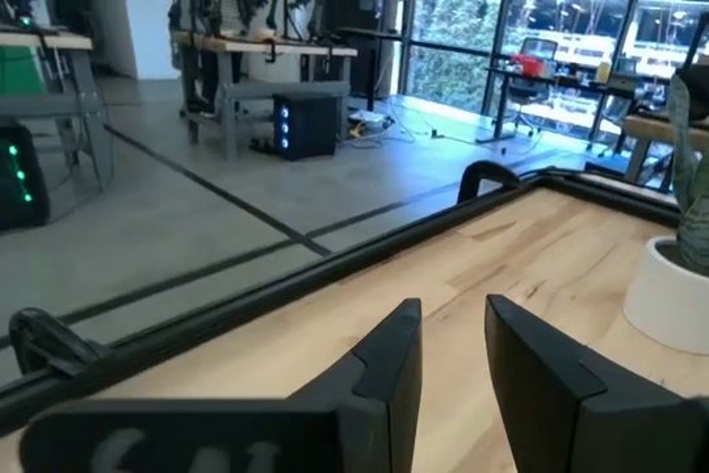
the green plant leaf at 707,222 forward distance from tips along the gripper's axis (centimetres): 24.5
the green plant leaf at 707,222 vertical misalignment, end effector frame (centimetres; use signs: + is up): -5.1
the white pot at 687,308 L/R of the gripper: right
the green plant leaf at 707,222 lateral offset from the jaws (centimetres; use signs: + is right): 23.8
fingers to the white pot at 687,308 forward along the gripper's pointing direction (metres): 0.229
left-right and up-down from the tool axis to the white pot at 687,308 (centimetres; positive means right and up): (22.8, -12.4)
